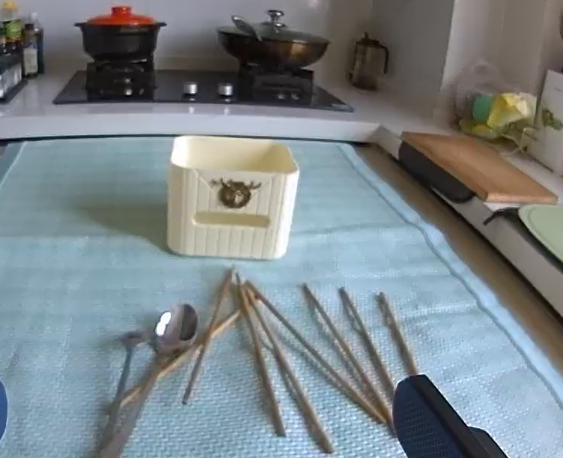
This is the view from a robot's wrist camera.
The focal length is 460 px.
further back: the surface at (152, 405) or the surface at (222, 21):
the surface at (222, 21)
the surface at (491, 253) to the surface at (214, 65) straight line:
1.12 m
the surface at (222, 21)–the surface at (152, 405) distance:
1.35 m
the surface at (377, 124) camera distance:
1.11 m
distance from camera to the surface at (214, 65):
1.50 m
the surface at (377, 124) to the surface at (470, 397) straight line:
0.79 m
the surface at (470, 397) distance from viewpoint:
0.45 m
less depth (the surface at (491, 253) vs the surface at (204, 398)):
the surface at (204, 398)
